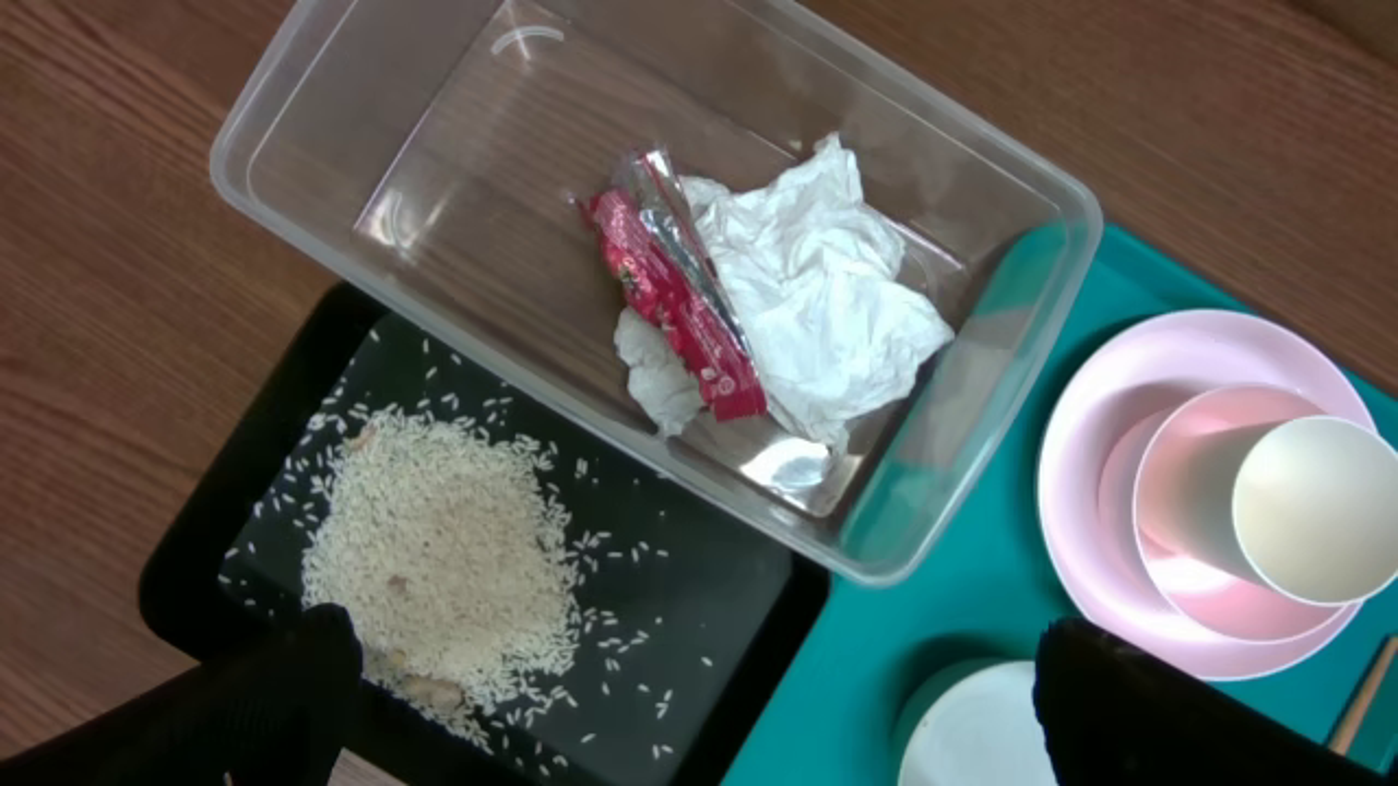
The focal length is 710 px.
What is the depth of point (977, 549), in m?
0.37
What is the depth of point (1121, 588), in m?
0.36
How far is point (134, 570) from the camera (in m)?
0.35
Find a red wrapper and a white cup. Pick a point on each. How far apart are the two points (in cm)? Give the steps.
Red wrapper: pixel (652, 252), depth ≈ 32.3 cm
White cup: pixel (1283, 501), depth ≈ 28.5 cm
Offset across the image ≈ 28.0 cm
Depth offset = 32.3 − 28.5 = 3.8 cm
Distance = √(offset across the image² + depth offset²) = √(28.0² + 3.8²) = 28.3 cm
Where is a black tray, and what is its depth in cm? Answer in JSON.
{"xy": [735, 592], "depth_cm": 36.4}
